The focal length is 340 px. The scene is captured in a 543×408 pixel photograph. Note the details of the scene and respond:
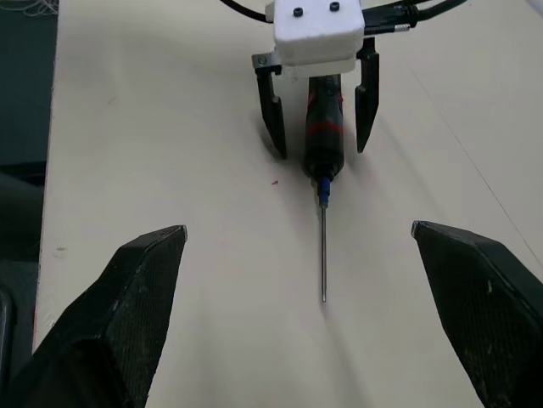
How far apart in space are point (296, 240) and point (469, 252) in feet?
0.590

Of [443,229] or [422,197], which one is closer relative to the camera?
[443,229]

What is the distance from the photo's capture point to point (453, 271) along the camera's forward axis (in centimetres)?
8.0

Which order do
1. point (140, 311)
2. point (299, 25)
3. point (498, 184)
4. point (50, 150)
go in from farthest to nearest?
point (498, 184) > point (50, 150) > point (299, 25) > point (140, 311)

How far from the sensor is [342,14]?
0.560 ft

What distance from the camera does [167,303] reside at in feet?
0.279

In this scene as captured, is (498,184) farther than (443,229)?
Yes

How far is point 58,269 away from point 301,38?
195 mm

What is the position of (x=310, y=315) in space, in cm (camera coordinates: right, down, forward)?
(3.0, 7.5, 22.4)

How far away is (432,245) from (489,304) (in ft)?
0.086

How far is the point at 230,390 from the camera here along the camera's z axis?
0.187 m

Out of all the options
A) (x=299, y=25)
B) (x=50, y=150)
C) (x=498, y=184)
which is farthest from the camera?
(x=498, y=184)

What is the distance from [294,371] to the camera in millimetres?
204

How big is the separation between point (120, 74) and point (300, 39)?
19.7cm

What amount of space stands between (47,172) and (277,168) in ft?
0.563

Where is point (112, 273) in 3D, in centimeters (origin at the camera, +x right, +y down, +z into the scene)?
(-3.0, 1.4, 6.7)

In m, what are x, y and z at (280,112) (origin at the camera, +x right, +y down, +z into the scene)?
(0.012, -0.072, 0.265)

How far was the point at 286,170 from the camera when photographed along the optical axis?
284 mm

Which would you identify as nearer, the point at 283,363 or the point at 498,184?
the point at 283,363

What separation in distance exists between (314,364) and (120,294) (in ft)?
0.588

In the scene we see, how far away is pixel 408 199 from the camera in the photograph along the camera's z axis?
299mm

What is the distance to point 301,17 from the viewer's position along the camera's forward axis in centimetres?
17.5

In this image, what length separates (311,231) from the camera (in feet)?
0.849
